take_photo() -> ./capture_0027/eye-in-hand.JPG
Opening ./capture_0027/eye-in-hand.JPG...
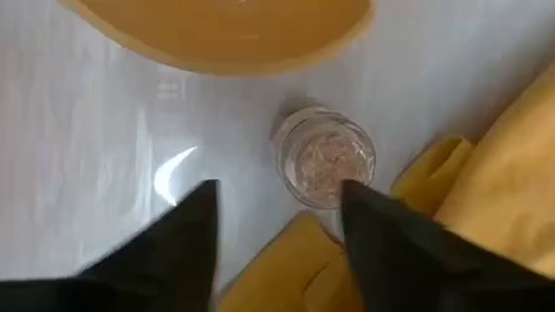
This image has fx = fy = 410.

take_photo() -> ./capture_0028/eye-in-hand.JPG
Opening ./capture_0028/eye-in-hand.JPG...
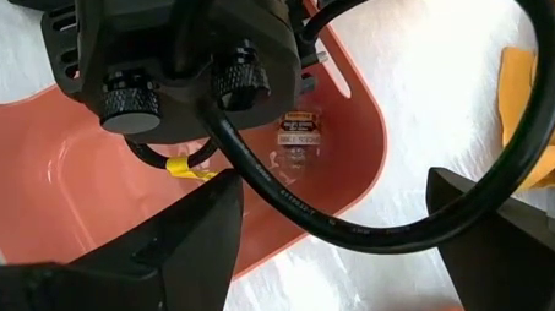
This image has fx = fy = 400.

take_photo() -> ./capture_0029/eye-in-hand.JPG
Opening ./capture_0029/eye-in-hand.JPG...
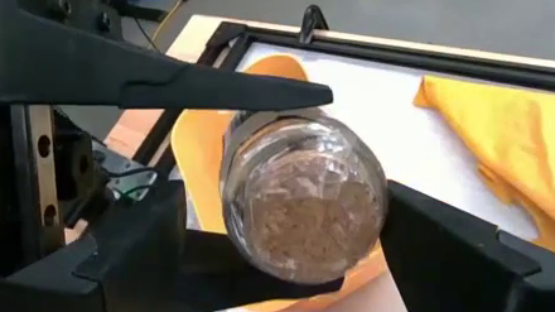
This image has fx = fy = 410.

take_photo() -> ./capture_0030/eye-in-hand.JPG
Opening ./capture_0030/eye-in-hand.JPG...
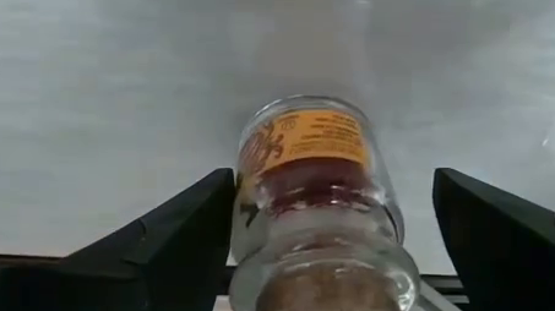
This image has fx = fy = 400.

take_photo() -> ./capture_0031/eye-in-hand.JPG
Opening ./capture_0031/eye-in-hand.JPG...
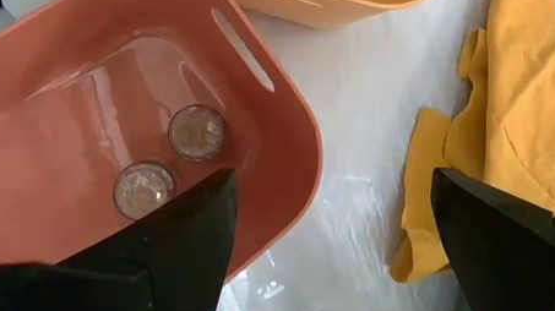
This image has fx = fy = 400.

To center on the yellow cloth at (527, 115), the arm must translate right.
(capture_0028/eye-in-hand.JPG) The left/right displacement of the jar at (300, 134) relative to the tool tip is one centimetre left.
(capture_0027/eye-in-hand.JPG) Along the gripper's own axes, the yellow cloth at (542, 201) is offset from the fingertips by thirteen centimetres right, five centimetres down and seven centimetres forward.
